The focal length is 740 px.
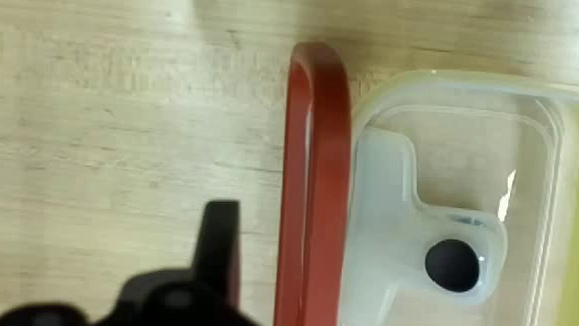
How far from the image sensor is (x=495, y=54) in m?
0.314

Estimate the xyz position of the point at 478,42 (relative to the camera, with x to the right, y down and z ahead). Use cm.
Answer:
(8.1, -5.2, 31.3)

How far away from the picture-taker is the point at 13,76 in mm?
325

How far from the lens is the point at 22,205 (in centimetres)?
33.9

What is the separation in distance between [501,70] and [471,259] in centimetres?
8.6

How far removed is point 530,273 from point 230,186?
5.62 inches

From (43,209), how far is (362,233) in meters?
0.146

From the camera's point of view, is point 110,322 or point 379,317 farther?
point 379,317

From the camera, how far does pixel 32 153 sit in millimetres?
333

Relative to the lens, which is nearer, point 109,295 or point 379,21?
point 379,21

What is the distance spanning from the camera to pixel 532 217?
0.328 metres

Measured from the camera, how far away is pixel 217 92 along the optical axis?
323 mm

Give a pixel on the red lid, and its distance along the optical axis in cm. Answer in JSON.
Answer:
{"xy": [319, 193], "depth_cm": 21.0}

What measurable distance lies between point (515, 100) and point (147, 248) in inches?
7.02

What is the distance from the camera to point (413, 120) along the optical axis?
1.049 ft

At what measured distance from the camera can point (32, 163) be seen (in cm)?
33.4

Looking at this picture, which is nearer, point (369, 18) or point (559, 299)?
point (369, 18)

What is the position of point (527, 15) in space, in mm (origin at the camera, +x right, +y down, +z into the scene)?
(101, -63, 310)
